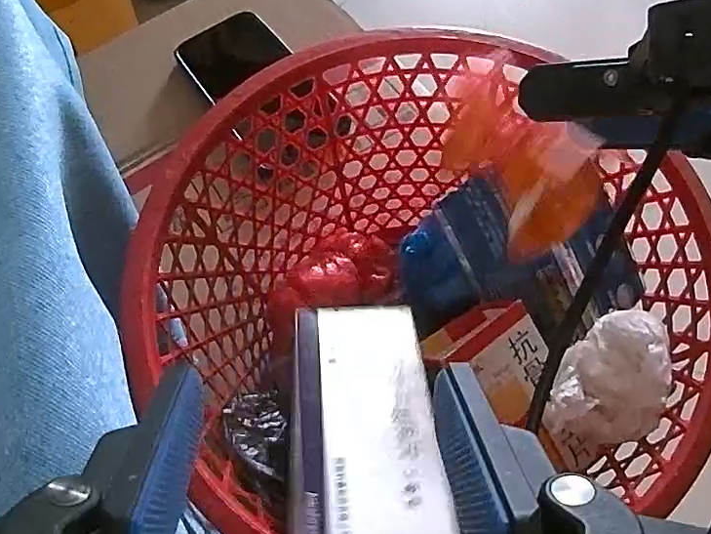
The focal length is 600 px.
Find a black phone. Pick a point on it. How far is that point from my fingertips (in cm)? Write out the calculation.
Where the fingertips would meet: pixel (312, 379), depth ≈ 13.1 cm
Black phone: pixel (233, 52), depth ≈ 43.2 cm
Ahead = object depth − fingertip depth = 43.2 − 13.1 = 30.1 cm
Right of the fingertips ≈ -6.0 cm
Down from the fingertips ≈ -16.3 cm
Distance = √(ahead² + right² + down²) = √(30.1² + (-6.0)² + (-16.3)²) = 34.8 cm
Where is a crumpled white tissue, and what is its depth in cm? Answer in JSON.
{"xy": [608, 364], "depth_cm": 20.7}
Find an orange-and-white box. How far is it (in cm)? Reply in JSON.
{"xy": [499, 350], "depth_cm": 22.7}
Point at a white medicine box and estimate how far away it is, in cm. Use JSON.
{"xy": [373, 451], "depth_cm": 10.2}
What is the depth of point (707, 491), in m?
0.627
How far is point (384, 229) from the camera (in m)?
0.361
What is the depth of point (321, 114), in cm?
28.3
